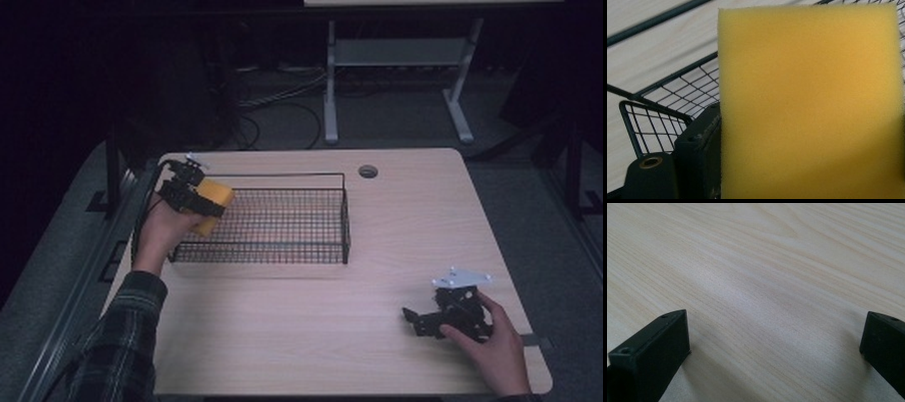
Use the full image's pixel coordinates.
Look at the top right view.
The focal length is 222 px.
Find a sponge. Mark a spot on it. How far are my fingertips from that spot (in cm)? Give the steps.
Where the fingertips would meet: pixel (807, 113), depth: about 11.4 cm
Sponge: pixel (810, 114), depth: about 7.2 cm
Forward = object depth - fingertip depth = 7.2 - 11.4 = -4.2 cm
Right of the fingertips: about -0.3 cm
Down from the fingertips: about -0.2 cm
Total distance = sqrt(forward^2 + right^2 + down^2) = sqrt((-4.2)^2 + (-0.3)^2 + (-0.2)^2) = 4.2 cm
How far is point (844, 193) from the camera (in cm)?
7.1
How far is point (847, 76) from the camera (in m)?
0.072
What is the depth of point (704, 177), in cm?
6.3
